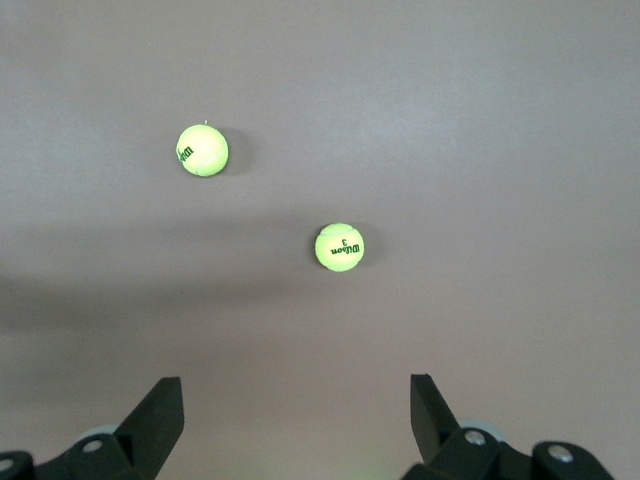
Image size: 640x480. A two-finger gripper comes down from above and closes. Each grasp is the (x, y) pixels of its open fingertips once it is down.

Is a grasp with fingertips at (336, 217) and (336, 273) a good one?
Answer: Yes

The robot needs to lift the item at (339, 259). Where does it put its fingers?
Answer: [[309, 251], [369, 240]]

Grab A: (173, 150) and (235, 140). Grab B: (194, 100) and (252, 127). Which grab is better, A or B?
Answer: A

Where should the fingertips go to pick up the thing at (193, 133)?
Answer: [[202, 183], [207, 118]]

